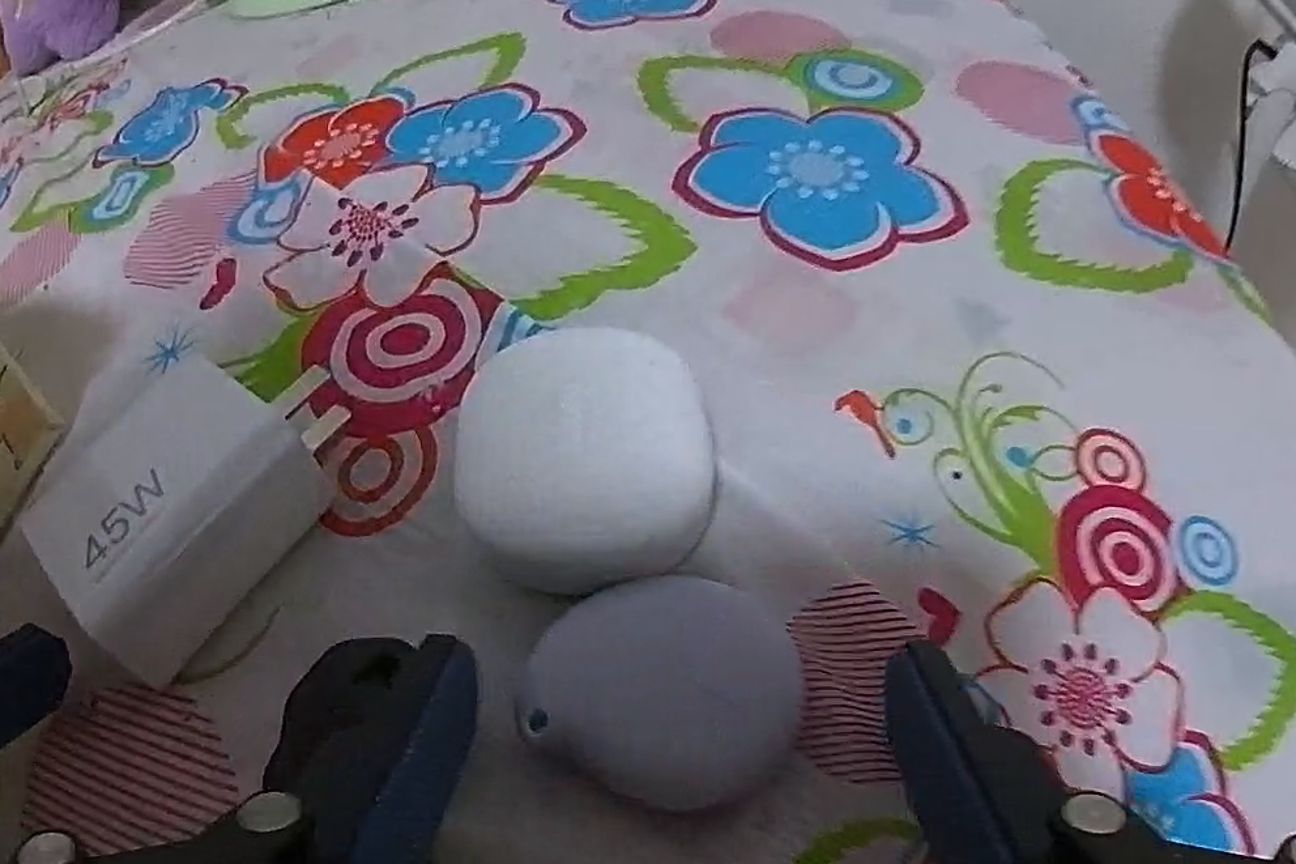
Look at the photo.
The horizontal direction the prongs must move in the image to reach the grey egg-shaped case @ x=674, y=685 is right.
Pushing the prongs to the grey egg-shaped case @ x=674, y=685 moves it, in depth from the camera, closer
Considering only the image's vertical axis, the way the prongs lies from the grey egg-shaped case @ x=674, y=685 is up.
